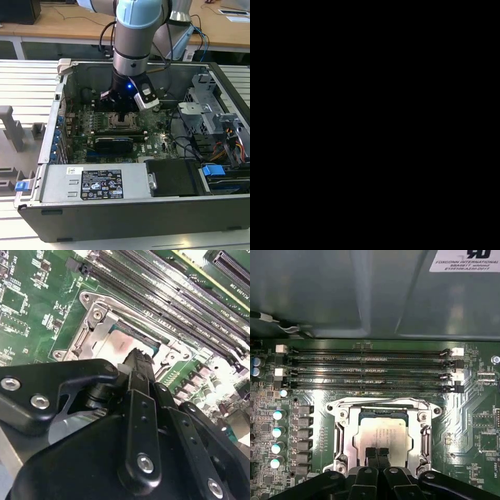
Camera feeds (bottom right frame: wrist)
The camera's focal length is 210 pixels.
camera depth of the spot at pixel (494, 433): 18.3 cm.
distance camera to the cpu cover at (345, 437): 17.6 cm.
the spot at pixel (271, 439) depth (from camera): 17.9 cm.
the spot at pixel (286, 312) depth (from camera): 13.8 cm.
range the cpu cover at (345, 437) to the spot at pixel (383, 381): 5.9 cm.
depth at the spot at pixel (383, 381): 18.4 cm.
